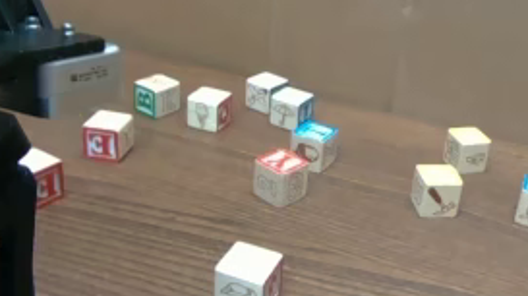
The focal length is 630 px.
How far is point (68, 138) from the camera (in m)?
0.53
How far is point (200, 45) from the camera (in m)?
0.72
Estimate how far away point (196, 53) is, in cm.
72.9
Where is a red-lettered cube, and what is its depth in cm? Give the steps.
Position in the image: (111, 126)
Opposite edges: (84, 136), (134, 136)
Size in the image = 134 - 84 = 50 px
Real size ≈ 3.8 cm
Depth = focal length * real size / size in the image = 630 * 3.8 / 50 = 47.9 cm
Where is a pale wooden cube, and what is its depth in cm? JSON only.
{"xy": [248, 267], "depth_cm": 35.8}
